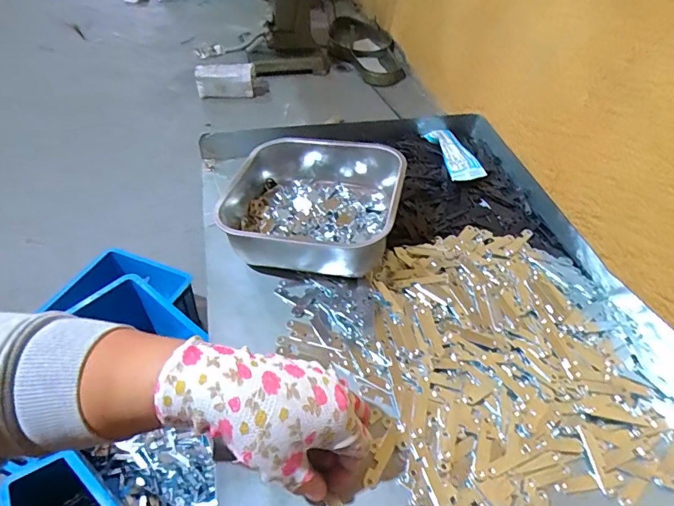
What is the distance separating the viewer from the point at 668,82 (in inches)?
45.14

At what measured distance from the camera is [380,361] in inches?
15.87

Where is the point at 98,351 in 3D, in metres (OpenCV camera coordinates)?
(-0.154, 0.064, 0.296)

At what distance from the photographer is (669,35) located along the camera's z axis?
113.0cm

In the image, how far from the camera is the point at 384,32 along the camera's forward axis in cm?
263.2

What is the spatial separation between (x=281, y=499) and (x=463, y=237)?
0.325 metres

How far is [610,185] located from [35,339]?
4.750 feet

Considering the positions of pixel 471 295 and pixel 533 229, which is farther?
pixel 533 229

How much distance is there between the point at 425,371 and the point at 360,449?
11.3 centimetres

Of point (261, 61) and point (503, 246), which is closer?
point (503, 246)

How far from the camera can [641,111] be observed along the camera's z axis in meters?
1.227

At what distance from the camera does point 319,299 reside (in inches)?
17.75

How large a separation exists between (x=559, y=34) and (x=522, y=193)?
4.180 feet

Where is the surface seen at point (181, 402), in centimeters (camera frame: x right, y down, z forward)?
(-9.4, 9.0, 27.5)

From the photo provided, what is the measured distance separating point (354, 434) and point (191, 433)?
2.402 feet

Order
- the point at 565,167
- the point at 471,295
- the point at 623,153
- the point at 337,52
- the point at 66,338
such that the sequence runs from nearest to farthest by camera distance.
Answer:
the point at 66,338, the point at 471,295, the point at 623,153, the point at 565,167, the point at 337,52

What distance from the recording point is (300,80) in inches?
96.46

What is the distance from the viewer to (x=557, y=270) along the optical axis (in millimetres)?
490

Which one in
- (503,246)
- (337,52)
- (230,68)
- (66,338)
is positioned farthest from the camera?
(337,52)

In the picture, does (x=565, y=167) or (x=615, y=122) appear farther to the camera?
(x=565, y=167)

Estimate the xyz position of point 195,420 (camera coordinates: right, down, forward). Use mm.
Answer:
(-86, 101, 278)

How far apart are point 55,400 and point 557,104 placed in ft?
5.494

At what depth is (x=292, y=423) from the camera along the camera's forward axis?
27.7 cm
